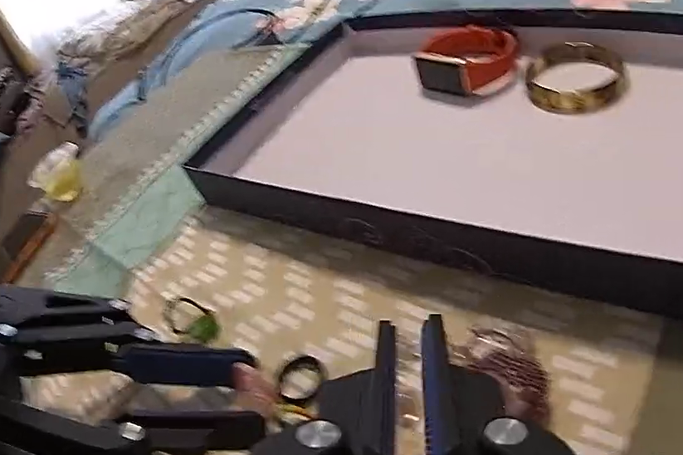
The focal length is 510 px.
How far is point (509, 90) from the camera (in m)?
0.30
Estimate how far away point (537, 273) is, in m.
0.19
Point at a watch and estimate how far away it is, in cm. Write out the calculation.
Position in the image: (451, 61)
Endpoints: (414, 61), (515, 61)
Size in pixels = 515 - 414 = 101 px
Real size: about 6.3 cm
Depth = focal length * real size / size in pixels = 510 * 6.3 / 101 = 31.8 cm
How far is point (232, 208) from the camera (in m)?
0.30
